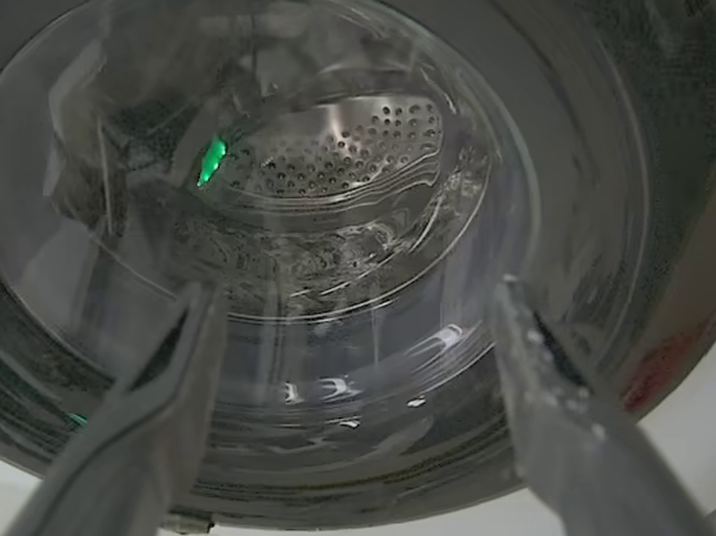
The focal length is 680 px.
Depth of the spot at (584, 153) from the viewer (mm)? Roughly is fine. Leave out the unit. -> 321
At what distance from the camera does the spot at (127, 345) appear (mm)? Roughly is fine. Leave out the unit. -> 447
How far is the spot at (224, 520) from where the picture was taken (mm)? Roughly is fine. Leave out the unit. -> 491
